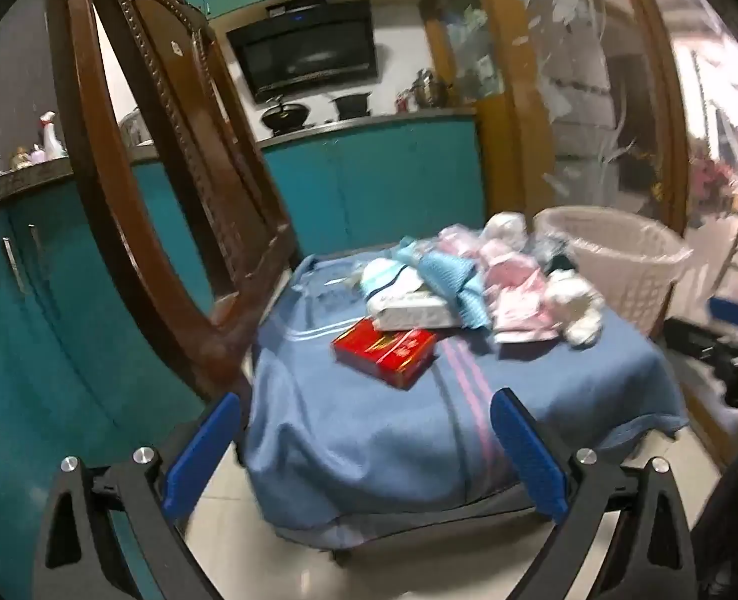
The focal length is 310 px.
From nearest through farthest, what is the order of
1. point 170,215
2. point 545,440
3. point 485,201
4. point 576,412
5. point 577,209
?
point 545,440 → point 576,412 → point 577,209 → point 170,215 → point 485,201

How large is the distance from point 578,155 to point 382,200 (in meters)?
1.12

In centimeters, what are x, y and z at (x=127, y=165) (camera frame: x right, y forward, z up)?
(-15.8, 14.1, 9.0)

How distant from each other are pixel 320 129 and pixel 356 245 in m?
0.72

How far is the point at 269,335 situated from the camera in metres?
0.33

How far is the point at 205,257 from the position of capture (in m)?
0.26

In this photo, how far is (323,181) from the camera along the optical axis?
162.3cm

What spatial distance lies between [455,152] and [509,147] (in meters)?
0.39

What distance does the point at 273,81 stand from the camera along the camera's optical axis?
163.6cm

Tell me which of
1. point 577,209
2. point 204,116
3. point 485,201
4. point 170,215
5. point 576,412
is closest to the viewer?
point 576,412

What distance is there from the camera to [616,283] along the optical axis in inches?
12.37

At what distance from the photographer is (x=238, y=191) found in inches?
13.71

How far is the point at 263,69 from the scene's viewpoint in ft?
5.00

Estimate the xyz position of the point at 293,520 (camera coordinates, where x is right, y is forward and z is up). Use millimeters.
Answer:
(-67, 214, -195)

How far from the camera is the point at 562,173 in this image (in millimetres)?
922

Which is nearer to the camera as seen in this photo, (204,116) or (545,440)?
(545,440)

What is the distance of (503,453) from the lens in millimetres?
205

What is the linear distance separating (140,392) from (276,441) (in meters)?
0.50

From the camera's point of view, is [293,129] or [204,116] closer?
[204,116]

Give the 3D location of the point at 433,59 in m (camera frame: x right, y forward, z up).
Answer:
(0.481, 1.697, 1.763)

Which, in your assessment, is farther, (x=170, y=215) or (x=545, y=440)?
(x=170, y=215)

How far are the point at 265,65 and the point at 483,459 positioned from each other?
225.7 centimetres
